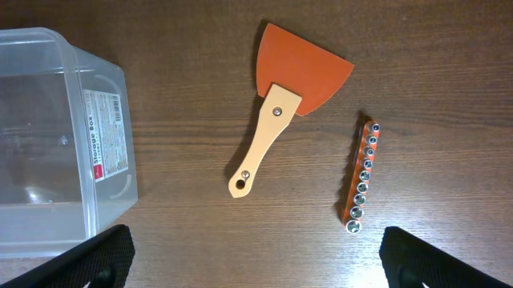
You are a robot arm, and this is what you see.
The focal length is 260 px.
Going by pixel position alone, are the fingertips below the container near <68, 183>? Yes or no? yes
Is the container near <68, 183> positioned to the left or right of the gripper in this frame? left
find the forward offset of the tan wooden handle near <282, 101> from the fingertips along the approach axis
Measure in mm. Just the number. 194
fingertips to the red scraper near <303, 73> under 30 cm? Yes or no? yes
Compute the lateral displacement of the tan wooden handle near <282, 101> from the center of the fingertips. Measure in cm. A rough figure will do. 3 to the right
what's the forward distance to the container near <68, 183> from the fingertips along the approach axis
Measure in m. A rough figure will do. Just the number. 0.20
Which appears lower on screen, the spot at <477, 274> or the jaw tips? the spot at <477, 274>
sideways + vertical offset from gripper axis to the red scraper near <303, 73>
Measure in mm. 50 to the right, 25 up
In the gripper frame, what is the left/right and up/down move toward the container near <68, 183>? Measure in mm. 231 to the left, 107 down
